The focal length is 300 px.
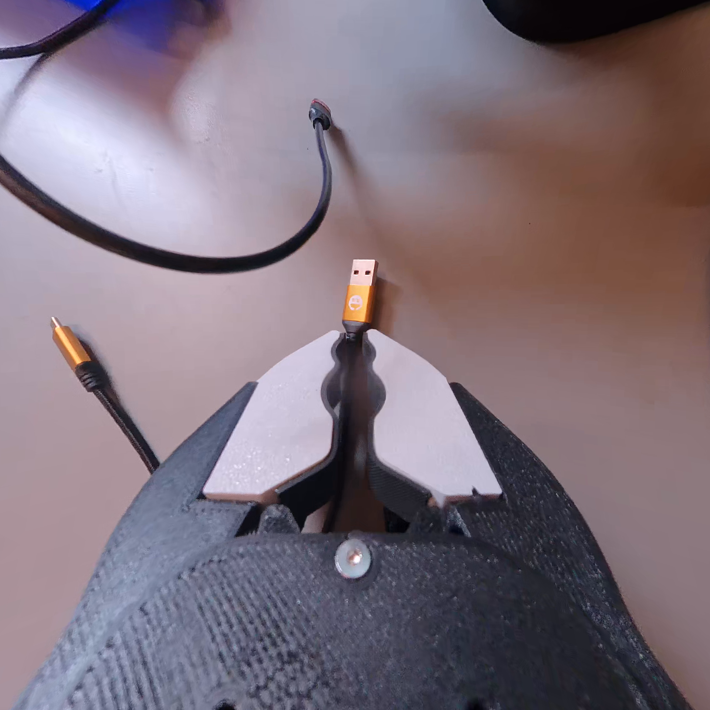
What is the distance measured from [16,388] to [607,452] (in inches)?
11.26

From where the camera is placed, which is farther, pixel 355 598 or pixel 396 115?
pixel 396 115

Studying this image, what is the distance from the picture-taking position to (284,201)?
0.154 m

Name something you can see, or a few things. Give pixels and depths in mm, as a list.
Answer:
- orange USB-A plug [359, 295]: 139 mm

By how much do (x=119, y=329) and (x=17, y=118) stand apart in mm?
127

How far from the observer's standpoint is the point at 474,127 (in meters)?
0.158

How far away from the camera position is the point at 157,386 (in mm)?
145

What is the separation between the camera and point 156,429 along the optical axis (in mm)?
143

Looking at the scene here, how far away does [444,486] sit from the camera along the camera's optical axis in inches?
2.57

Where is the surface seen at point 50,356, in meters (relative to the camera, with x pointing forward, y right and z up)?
(0.145, -0.148, -0.001)

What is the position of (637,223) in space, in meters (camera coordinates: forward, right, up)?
(0.153, 0.145, 0.068)

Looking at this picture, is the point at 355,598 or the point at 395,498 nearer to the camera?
the point at 355,598

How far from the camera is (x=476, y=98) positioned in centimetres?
16.0

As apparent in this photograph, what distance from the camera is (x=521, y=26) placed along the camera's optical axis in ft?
0.519

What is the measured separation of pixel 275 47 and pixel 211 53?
3.5 centimetres

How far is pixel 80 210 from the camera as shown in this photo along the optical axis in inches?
6.00

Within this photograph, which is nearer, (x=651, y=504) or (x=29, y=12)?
(x=651, y=504)

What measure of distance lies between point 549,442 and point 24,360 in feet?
0.844
